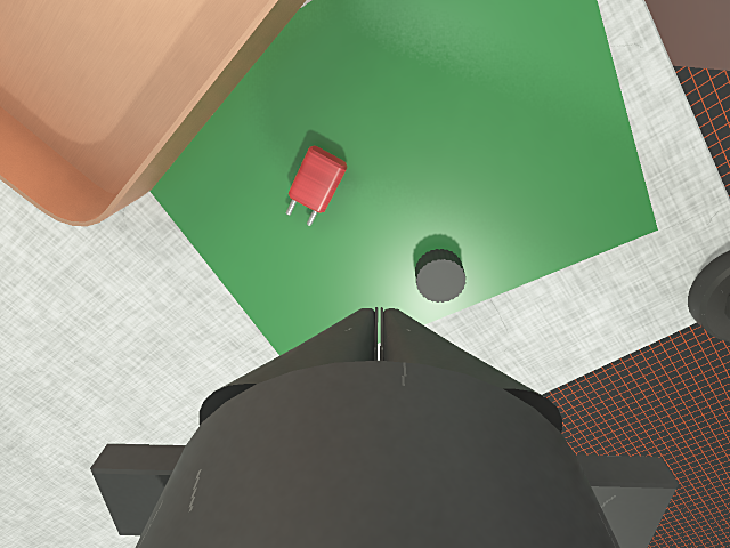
Input: What's the as-the-crow-flies distance from the charger near 316,180 to the cap near 439,275?
[A] 1354 millimeters
[B] 617 millimeters
[C] 281 millimeters
[D] 128 millimeters
Output: [D]
Input: What's the camera depth reading for the charger near 316,180?
[A] 472 millimeters
[B] 940 millimeters
[C] 666 millimeters
[D] 334 millimeters
Output: [D]
Input: Where along the depth axis is the cap near 439,275, counting from the camera?
[A] 178 millimeters
[B] 364 millimeters
[C] 87 millimeters
[D] 43 millimeters
Output: [B]
Input: How do point 400,8 and point 726,284 compare, which is closer to the camera?
[A] point 400,8
[B] point 726,284
Output: [A]
Input: How far into the scene is point 676,381, counting from the camera?
[A] 1280 millimeters
[B] 1971 millimeters
Output: [A]
